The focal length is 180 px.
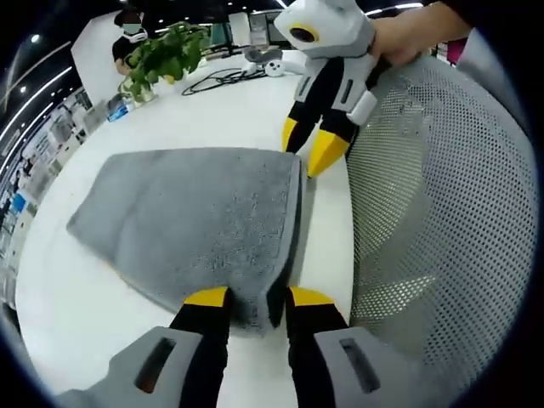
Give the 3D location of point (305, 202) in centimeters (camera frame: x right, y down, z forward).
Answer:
(3.8, -0.4, 17.1)

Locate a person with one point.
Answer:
(129,25)

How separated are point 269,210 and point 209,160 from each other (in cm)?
9.9

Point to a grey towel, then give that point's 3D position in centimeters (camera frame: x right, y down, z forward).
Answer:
(195, 217), at (-6.3, 0.9, 15.4)

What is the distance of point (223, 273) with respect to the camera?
0.392 ft

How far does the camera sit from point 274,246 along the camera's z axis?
0.13 meters

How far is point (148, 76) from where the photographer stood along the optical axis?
1.307 feet

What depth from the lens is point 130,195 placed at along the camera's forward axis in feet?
0.59

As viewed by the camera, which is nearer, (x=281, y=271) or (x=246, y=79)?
(x=281, y=271)

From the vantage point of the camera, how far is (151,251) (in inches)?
5.36

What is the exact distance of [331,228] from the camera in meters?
0.15

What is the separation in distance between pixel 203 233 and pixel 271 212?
60 mm

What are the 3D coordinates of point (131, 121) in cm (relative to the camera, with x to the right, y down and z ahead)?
(-47.7, -30.3, 45.0)

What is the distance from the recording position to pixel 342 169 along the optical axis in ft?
0.63

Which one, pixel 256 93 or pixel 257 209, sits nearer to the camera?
pixel 257 209

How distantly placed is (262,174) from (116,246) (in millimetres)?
178

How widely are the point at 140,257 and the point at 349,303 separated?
0.18m

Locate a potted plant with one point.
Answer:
(161, 56)

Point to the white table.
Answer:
(68, 323)

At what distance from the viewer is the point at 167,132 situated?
1.006 feet

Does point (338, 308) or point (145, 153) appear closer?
point (338, 308)
